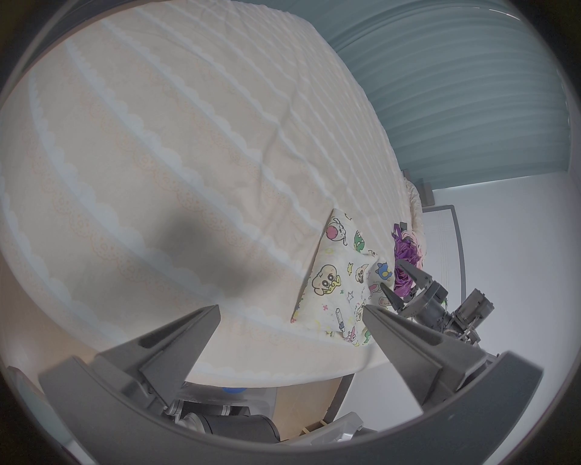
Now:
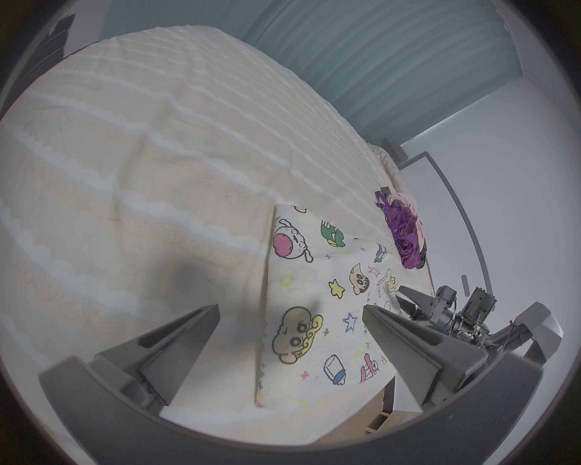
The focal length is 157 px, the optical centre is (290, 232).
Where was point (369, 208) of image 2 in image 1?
[385, 234]
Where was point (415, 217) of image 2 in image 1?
[418, 257]
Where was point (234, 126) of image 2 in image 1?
[322, 141]
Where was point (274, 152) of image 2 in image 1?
[340, 170]
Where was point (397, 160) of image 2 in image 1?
[424, 202]
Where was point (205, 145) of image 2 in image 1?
[307, 152]
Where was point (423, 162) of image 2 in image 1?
[446, 213]
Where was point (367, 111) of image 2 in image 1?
[415, 149]
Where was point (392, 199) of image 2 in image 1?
[406, 235]
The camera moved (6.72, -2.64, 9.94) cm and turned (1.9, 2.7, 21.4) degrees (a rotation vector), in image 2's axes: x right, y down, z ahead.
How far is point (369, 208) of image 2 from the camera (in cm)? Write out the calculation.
Match in image 1: (385, 234)
Lens distortion: too large to triangulate
Depth by eye ≈ 44.2 cm
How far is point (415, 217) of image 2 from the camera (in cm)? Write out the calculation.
Match in image 1: (418, 257)
Lens distortion: too large to triangulate
Depth by eye ≈ 57.3 cm
